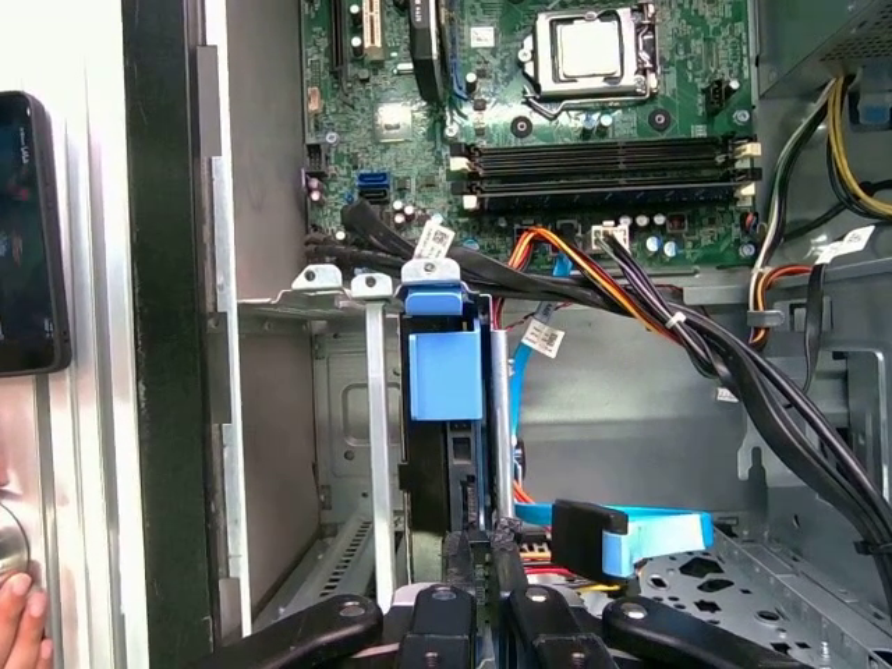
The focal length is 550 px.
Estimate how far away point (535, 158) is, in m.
0.29
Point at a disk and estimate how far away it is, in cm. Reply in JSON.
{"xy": [446, 367], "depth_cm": 16.4}
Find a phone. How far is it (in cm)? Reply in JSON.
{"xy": [28, 230], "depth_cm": 32.3}
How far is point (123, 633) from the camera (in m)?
0.34
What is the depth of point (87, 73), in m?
0.33
